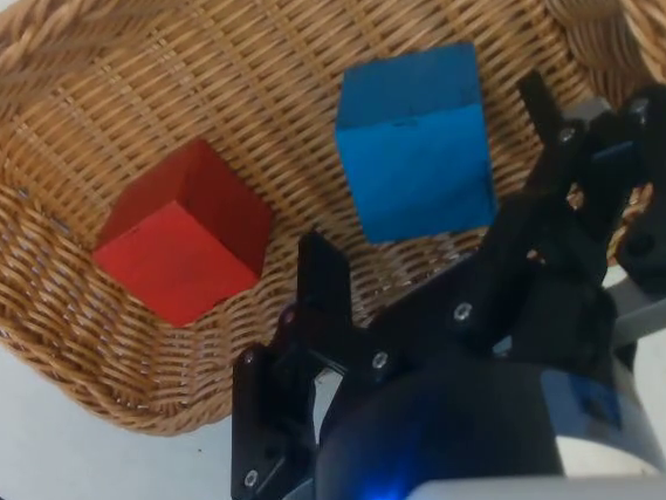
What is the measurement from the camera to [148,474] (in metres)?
0.494

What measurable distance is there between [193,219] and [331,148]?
7.1 cm

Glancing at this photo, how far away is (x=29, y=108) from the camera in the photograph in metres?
0.305

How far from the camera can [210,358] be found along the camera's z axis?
0.353 meters

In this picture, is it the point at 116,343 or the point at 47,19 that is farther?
the point at 116,343

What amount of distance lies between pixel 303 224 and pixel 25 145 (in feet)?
0.419

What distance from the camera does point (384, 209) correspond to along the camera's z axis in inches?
10.22

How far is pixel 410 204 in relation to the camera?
0.256 meters

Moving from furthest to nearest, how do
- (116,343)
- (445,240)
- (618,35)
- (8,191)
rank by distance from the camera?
1. (116,343)
2. (8,191)
3. (445,240)
4. (618,35)

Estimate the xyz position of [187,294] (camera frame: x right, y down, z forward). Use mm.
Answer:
(-59, 18, 291)

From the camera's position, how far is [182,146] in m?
0.307

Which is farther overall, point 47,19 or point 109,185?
point 109,185

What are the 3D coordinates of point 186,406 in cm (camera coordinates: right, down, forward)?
(-7.2, 7.7, 34.8)

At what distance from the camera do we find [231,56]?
0.284 meters

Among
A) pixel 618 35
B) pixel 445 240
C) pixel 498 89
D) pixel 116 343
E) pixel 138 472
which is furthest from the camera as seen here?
pixel 138 472

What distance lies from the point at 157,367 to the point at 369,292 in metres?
0.119

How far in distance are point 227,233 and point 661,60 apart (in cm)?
16.3

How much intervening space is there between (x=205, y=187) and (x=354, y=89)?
7.1 centimetres

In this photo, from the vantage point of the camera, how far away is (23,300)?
323 mm

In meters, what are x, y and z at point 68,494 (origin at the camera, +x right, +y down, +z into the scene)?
(-0.193, 0.179, 0.519)

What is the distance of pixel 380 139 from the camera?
0.791 feet

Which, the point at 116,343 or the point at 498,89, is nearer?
the point at 498,89

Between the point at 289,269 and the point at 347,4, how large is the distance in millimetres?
131
